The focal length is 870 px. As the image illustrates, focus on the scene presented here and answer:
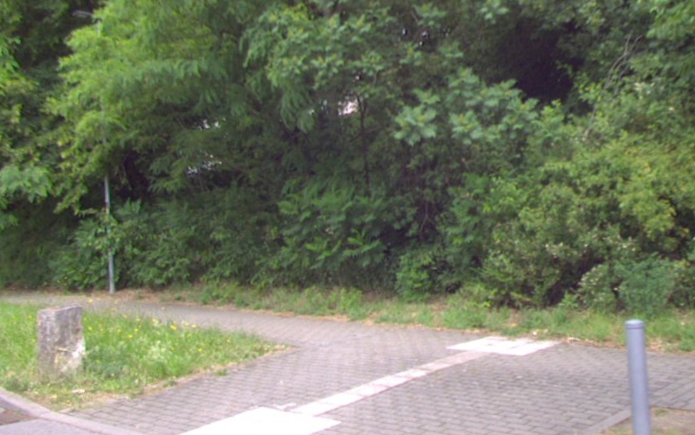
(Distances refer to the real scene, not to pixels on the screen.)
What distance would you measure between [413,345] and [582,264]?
9.25 feet

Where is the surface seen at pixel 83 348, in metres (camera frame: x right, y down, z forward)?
(-2.56, 1.24, 8.57)

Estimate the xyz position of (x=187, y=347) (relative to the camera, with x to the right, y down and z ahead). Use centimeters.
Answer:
(-164, 129, 904)

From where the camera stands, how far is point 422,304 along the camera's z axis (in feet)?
34.9

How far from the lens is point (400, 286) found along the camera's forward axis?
1241 centimetres

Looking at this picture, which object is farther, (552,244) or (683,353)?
(552,244)

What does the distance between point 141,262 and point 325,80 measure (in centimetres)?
871

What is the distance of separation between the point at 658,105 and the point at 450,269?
3714mm

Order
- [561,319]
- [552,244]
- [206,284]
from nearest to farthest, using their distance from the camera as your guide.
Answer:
[561,319], [552,244], [206,284]

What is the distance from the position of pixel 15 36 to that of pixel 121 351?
14.0 m

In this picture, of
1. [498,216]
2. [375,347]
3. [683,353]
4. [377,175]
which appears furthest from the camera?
[377,175]

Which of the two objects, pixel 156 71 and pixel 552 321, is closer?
pixel 552 321

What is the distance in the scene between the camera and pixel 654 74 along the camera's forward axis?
1100 cm

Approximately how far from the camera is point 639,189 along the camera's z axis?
29.3 feet

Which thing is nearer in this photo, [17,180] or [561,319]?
[561,319]

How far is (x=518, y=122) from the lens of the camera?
10264mm

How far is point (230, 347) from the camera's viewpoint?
925cm

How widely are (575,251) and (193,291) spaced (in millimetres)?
8608

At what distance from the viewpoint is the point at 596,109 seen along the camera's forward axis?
466 inches

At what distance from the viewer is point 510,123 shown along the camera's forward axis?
12.3 m

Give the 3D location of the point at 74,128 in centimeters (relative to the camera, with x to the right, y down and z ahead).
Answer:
(-510, -163, 1656)

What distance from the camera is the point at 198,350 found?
8.80m

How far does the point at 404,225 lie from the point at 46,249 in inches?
460
